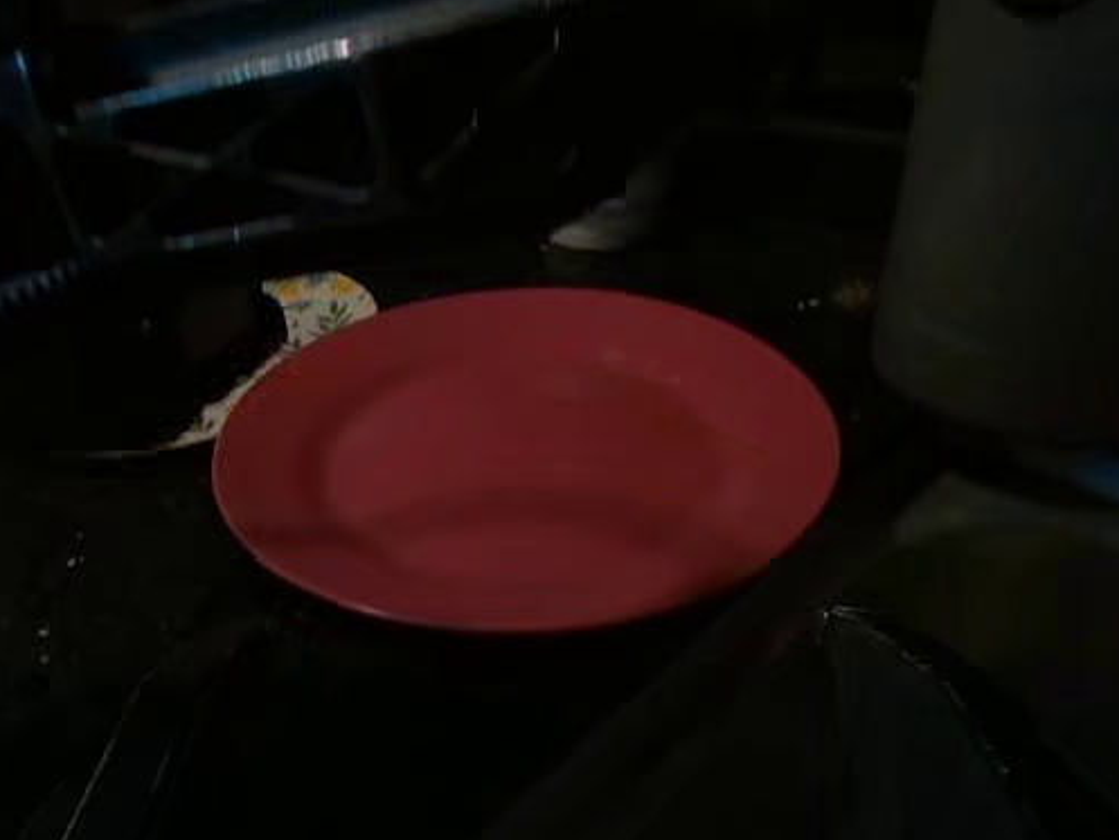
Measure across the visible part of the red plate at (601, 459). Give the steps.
Real size ≈ 20.9 cm
Edge pixels: (215, 459), (836, 459)
Size in the image = 836 − 215 = 621 px
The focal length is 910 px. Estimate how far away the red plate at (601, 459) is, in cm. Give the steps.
Distance from the camera = focal length × real size ÷ size in the image = 910 × 20.9 ÷ 621 = 30.6 cm
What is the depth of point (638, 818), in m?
0.213
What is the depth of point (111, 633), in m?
0.258
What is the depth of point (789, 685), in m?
0.247
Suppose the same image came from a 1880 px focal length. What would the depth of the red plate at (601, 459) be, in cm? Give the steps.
Distance from the camera = focal length × real size ÷ size in the image = 1880 × 20.9 ÷ 621 = 63.3 cm
